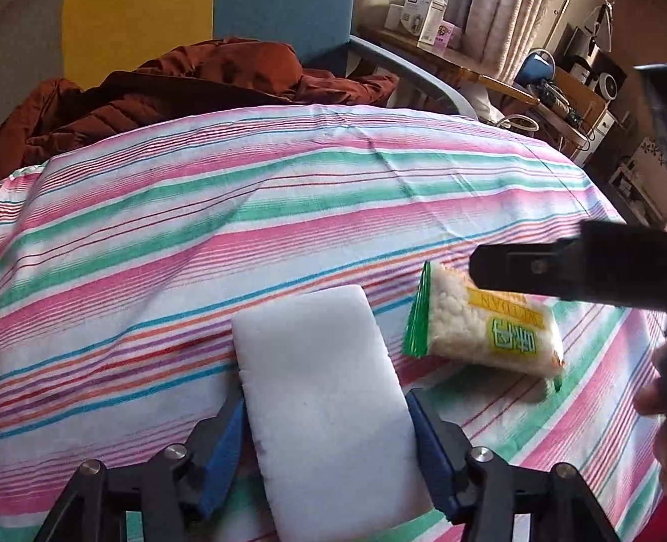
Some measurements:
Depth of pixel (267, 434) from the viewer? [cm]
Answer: Pixel (267, 434) sits 9.2cm from the camera.
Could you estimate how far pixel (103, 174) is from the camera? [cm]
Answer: The distance from the camera to pixel (103, 174) is 18.1cm.
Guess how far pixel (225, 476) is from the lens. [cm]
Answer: Pixel (225, 476) has a depth from the camera of 7.2cm.
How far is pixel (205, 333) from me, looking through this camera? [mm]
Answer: Pixel (205, 333) sits 127mm from the camera.
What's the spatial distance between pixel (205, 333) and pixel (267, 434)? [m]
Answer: Between pixel (205, 333) and pixel (267, 434), the distance is 0.057m.
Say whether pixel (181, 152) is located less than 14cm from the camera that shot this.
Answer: no
